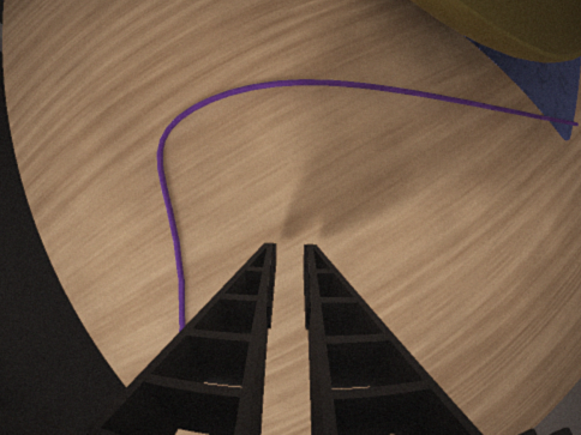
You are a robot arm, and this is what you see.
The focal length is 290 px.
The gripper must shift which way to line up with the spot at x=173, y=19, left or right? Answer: Left, I think.
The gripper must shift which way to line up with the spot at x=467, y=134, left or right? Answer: Right, I think.
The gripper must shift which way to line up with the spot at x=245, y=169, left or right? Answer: Left, I think.
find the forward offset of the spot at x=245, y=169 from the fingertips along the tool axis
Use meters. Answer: Roughly 0.026 meters.
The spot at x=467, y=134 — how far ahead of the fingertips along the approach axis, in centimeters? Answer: 4.2 centimeters from the fingertips.
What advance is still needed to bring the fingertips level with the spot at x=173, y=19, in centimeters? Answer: Roughly 6.3 centimeters.
